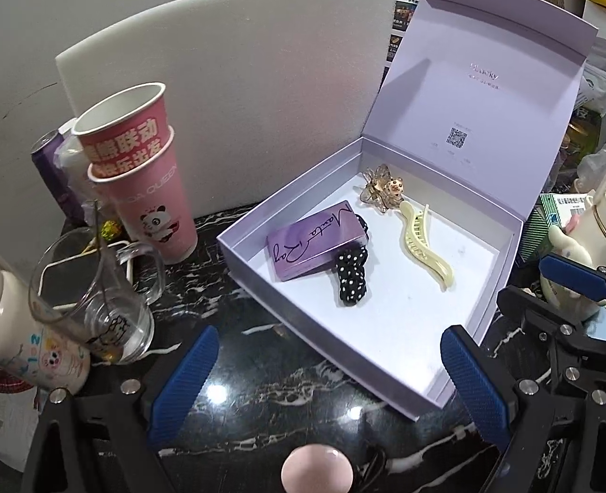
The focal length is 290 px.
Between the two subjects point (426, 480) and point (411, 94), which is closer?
point (426, 480)

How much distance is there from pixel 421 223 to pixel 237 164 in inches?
8.32

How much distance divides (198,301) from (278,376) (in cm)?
10.8

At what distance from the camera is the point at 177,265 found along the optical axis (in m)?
0.299

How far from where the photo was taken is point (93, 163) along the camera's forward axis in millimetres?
183

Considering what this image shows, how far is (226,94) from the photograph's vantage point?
0.795 feet

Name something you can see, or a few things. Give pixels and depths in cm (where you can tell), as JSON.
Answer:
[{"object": "white foam board", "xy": [234, 89], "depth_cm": 24.2}, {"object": "gold flower clip", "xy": [383, 191], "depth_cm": 32.6}, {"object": "lilac gift box", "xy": [295, 189], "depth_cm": 29.7}, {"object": "white bottle", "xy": [12, 326]}, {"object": "small purple carton", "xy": [314, 241], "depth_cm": 27.2}, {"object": "black dotted hair tie", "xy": [352, 274]}]

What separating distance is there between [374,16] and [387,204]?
0.216 meters

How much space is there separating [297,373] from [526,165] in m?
0.306

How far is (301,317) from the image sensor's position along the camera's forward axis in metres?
0.213

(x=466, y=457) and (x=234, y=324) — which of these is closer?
(x=466, y=457)

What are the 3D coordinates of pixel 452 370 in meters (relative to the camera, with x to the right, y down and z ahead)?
(0.056, 0.048, 0.093)

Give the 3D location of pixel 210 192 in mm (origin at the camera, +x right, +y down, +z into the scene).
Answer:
(-107, -61, 319)

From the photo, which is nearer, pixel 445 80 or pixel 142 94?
pixel 142 94

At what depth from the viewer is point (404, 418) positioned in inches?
7.65

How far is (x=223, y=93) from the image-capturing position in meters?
0.241

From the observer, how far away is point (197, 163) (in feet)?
0.934

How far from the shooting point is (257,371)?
0.747 feet
